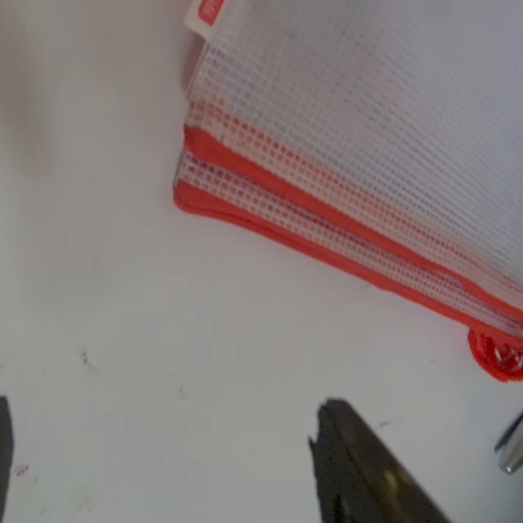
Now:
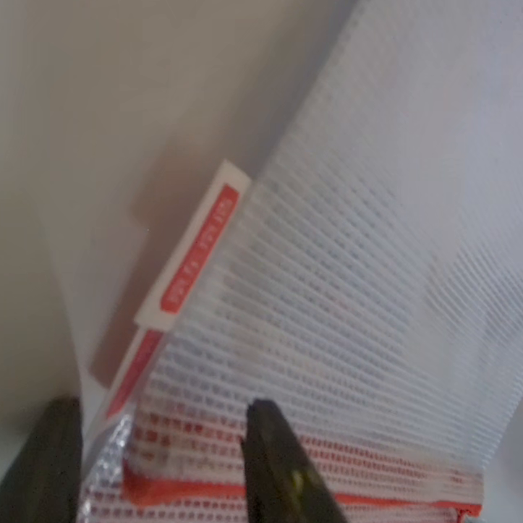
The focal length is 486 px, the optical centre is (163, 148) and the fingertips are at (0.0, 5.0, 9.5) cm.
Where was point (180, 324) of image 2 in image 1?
[215, 37]
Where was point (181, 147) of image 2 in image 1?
out of view
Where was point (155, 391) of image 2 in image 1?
[203, 84]
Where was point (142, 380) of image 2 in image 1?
[194, 74]
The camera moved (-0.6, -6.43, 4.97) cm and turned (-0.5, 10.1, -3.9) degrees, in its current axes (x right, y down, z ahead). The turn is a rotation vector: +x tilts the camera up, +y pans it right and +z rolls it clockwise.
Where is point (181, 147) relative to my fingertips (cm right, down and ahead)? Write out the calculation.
Same point in image 1: out of view, so can't triangulate
Estimated depth ~ 9.1 cm
Right of the camera = (x - centre x) * depth / focal length = (181 - 163) * 9.1 / 486 = 0.3 cm
Down from the camera = (y - centre y) * depth / focal length = (147 - 148) * 9.1 / 486 = 0.0 cm
From the fingertips = (right, down, depth) - fingertips = (0.3, 0.0, 9.1) - (0.0, 5.0, 9.5) = (0.3, -5.0, -0.4) cm
If I closed now, would that point be between the fingertips? no
